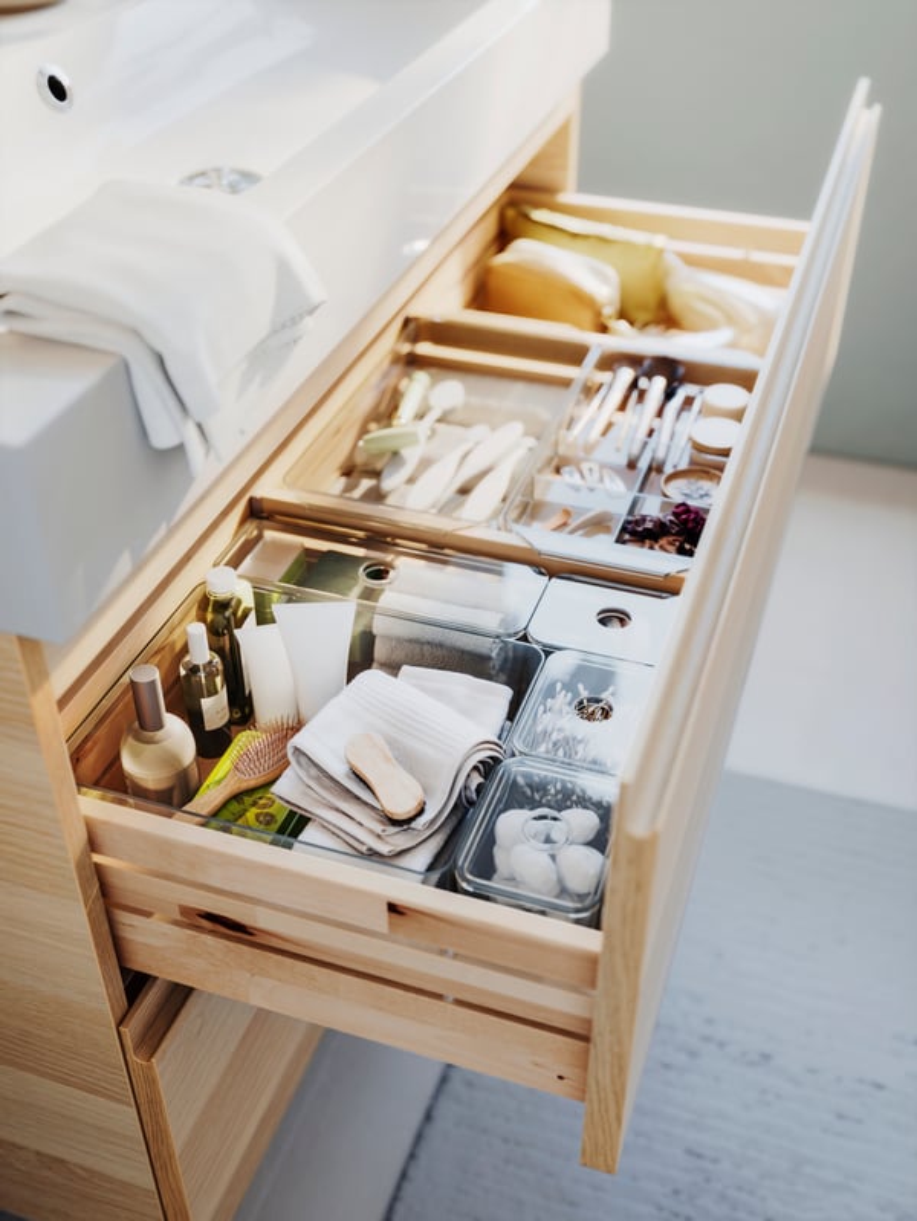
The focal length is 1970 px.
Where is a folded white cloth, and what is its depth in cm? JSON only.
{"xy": [408, 743], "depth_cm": 145.3}
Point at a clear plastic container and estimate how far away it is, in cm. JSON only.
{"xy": [540, 839], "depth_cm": 138.7}
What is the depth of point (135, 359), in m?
1.225
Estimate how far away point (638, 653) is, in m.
1.555
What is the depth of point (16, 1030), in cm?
154.4
